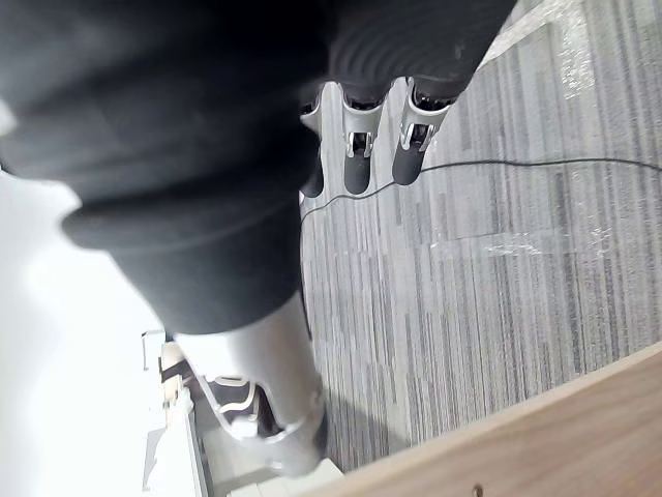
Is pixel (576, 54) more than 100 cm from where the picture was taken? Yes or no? no
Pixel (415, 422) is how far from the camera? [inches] roughly 43.0 in
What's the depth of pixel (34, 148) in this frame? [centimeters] roughly 4.1 cm
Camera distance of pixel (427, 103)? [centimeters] roughly 11.9 cm
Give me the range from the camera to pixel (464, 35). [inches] roughly 2.4 in
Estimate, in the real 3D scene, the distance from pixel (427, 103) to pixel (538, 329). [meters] roughly 0.779 m
